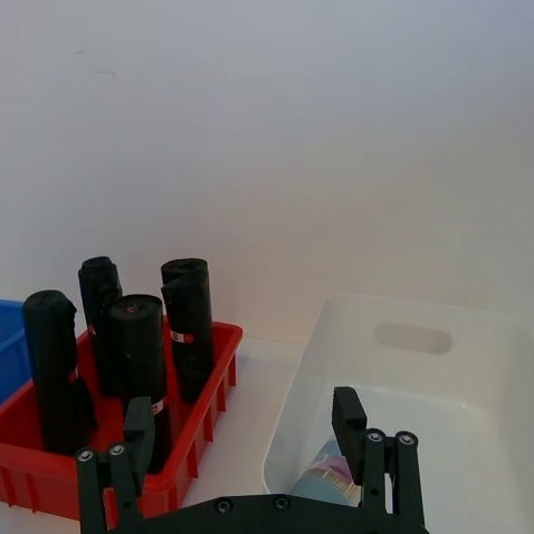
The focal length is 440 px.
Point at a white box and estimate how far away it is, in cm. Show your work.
Location: (456, 377)
Opposite edges: (425, 512), (454, 307)
Apparent size = √((454 − 425)² + (512 − 307)²) = 207 px
Physical size ≈ 19.9 cm
Depth = focal length × physical size ÷ apparent size = 440 × 19.9 ÷ 207 = 42.3 cm
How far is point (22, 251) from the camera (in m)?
0.69
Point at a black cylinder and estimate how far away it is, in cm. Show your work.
Location: (67, 418)
Opposite edges: (32, 377), (76, 369)
Apparent size = √((76 − 32)² + (377 − 369)²) = 45 px
Physical size ≈ 3.7 cm
Depth = focal length × physical size ÷ apparent size = 440 × 3.7 ÷ 45 = 36.2 cm
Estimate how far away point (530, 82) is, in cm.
43.4
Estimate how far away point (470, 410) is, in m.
0.46
